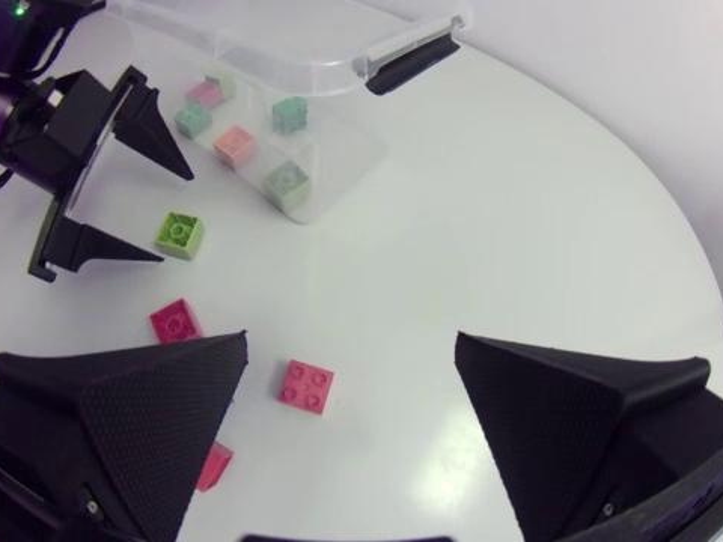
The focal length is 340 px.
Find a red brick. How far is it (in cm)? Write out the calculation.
Pixel: (306, 386)
Edge pixels: (282, 379), (327, 394)
Apparent size = sqrt((327 - 282)**2 + (394 - 379)**2) = 47 px
Physical size ~ 3.2 cm
Distance = focal length * physical size / apparent size = 340 * 3.2 / 47 = 23.1 cm
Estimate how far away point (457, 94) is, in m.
0.43
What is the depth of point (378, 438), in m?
0.22
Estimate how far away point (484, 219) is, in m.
0.33
